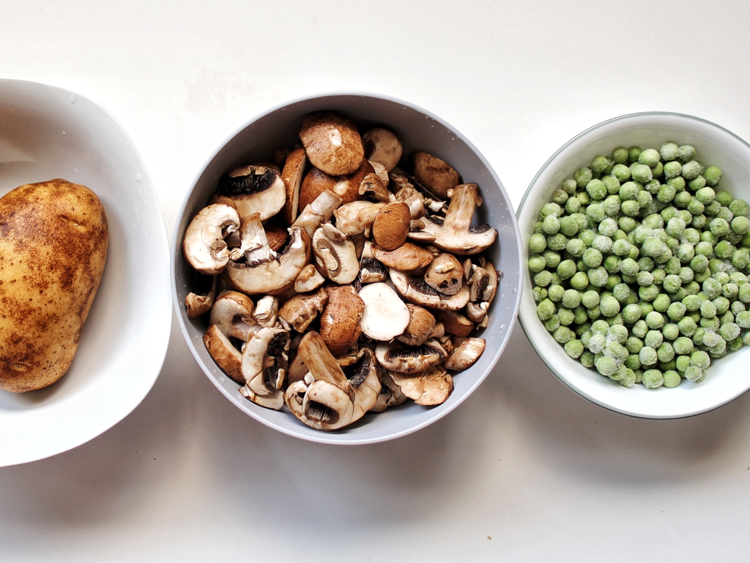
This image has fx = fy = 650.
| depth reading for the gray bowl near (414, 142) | 14 in |
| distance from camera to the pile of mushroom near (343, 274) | 14 in |
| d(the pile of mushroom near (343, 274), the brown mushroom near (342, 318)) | 1 in |
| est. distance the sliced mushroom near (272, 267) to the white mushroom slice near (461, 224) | 4 in |
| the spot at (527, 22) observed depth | 17 in |
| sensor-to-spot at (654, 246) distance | 14 in |
